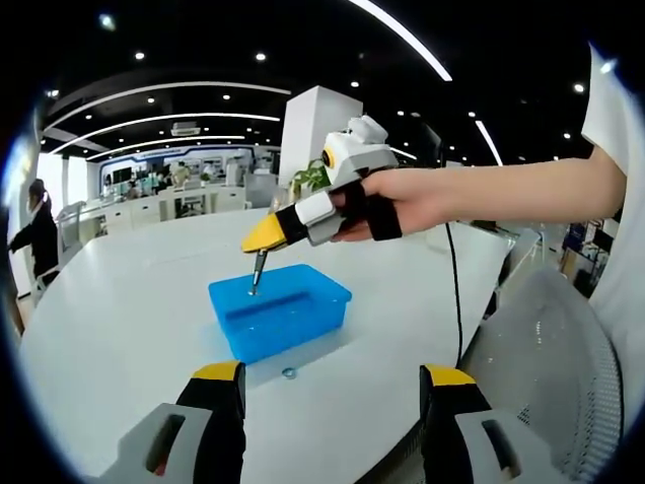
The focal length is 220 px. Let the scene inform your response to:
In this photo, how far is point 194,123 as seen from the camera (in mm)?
3765

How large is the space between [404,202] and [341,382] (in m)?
0.202

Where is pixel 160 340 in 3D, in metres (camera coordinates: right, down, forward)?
(-0.228, 0.127, 0.209)

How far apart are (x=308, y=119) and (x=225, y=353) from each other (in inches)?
127.32

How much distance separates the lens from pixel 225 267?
0.445 metres

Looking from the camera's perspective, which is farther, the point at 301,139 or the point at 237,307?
the point at 301,139

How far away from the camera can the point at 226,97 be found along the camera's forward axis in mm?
3052

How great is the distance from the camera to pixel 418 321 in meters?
0.304

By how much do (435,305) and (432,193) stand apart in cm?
25.6

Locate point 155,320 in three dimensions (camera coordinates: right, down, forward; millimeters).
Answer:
(-267, 114, 244)

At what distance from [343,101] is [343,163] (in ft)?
11.111

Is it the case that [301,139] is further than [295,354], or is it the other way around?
[301,139]

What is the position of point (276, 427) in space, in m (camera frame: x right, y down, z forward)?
(-0.045, 0.164, 0.135)

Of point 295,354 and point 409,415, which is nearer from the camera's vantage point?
point 409,415

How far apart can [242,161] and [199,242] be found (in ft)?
15.320

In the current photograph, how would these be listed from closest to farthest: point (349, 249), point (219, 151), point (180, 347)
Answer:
point (180, 347) → point (349, 249) → point (219, 151)

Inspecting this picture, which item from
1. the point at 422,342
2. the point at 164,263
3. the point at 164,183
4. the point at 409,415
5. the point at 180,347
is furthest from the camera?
the point at 164,183

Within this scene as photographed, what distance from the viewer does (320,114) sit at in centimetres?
273.9

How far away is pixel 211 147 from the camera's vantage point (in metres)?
4.214

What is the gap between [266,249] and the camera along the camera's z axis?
0.209 metres

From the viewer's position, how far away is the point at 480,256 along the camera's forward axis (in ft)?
2.215

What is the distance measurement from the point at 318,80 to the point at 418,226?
3.404 m

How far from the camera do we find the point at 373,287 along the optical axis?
0.407m
